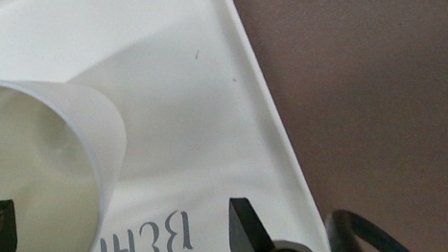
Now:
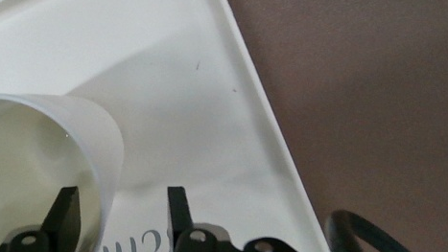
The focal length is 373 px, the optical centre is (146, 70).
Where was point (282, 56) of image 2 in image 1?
[283, 44]
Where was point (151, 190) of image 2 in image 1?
[151, 181]
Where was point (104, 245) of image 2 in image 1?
[101, 238]
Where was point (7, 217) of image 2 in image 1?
hidden
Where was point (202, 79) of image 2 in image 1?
[202, 68]
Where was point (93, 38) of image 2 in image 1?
[91, 27]
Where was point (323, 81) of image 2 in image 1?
[325, 71]
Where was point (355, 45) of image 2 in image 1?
[357, 34]
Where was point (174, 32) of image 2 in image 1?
[173, 20]
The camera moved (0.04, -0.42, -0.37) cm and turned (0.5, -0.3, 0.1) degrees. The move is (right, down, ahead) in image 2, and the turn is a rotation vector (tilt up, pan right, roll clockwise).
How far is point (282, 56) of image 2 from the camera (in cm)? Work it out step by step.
Same point in image 1: (283, 44)
Lens distortion: small
Corrected for the turn = (283, 44) rotated by (-0.5, 0.3, -0.1) degrees = (285, 47)
Shift in y = 47 - 56 = -9 px, too small to triangulate
Depth by eye ≈ 19.1 cm
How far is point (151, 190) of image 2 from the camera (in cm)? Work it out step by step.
Same point in image 1: (151, 181)
Lens distortion: small
Corrected for the turn = (151, 181) rotated by (-0.5, 0.3, -0.1) degrees = (153, 185)
Shift in y = 185 - 190 = -5 px, too small to triangulate
Depth by eye ≈ 20.1 cm
